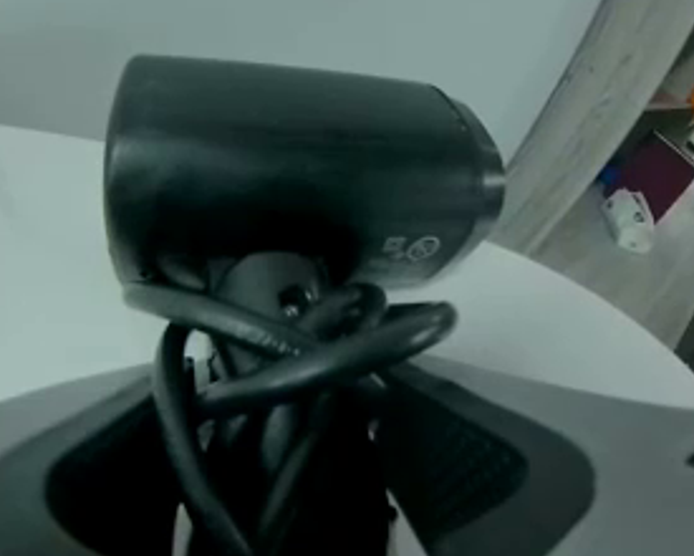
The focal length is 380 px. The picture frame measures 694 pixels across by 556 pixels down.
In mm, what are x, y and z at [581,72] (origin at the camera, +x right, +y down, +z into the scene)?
(378, -295, 499)

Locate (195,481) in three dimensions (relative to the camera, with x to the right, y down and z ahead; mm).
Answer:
(-33, 49, 84)

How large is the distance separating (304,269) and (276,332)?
23 millimetres

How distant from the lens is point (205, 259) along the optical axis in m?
0.108

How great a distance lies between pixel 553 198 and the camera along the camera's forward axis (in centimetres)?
62.8

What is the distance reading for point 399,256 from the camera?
0.128 m

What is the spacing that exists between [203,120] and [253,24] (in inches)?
7.87

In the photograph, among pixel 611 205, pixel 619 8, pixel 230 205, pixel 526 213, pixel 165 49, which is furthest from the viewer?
pixel 611 205

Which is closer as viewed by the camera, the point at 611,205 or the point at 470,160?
the point at 470,160

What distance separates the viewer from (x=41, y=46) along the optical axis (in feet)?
0.547

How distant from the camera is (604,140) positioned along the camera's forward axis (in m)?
0.519

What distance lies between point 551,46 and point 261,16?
1.424 ft

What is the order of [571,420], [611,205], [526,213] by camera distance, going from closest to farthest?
[571,420] < [526,213] < [611,205]

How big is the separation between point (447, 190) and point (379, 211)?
24 millimetres

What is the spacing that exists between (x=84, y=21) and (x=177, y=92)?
17.5 centimetres

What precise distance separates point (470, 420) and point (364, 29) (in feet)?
1.036

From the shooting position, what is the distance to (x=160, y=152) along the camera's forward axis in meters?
0.091

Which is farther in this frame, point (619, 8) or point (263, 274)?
point (619, 8)

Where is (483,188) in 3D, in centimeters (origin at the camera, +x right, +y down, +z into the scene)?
(4.5, -2.8, 12.2)

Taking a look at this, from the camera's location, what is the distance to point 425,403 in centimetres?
9.5

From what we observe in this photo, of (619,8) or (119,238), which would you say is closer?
(119,238)

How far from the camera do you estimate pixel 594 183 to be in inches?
37.91

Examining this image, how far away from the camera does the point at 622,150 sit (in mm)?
878
